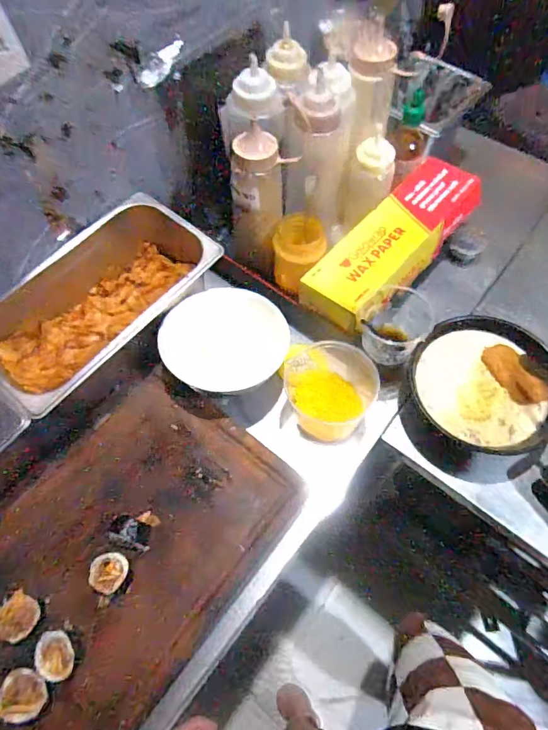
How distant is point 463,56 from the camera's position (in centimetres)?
72.9

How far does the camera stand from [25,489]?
1.732 feet

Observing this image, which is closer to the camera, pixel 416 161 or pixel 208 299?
pixel 208 299

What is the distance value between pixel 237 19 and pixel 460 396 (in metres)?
0.582

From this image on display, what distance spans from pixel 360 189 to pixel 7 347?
1.843 ft

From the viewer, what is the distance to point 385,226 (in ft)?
2.132

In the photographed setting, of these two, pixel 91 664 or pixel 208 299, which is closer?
pixel 91 664

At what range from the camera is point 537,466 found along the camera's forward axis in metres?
0.568

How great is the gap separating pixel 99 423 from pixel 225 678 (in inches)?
32.40

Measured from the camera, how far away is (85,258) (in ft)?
2.104

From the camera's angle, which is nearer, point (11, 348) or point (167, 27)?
point (167, 27)

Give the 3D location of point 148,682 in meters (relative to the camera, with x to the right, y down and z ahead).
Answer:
(-0.135, 0.341, 0.465)

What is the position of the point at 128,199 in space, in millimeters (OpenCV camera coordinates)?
(-210, -239, 623)

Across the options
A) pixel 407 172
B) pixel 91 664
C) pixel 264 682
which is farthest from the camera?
pixel 264 682

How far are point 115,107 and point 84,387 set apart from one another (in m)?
0.363

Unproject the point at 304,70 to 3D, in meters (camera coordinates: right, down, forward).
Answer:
(0.043, -0.415, 0.610)

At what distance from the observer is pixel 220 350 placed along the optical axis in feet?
1.924

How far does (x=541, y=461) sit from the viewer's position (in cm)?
56.6

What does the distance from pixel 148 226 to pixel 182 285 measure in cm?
18.0

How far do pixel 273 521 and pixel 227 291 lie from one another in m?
0.315

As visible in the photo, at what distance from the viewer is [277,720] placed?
102.3 centimetres

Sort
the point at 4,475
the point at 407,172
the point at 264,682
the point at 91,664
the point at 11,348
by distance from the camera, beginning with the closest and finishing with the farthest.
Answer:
the point at 91,664
the point at 4,475
the point at 11,348
the point at 407,172
the point at 264,682

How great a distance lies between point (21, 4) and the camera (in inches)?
16.23
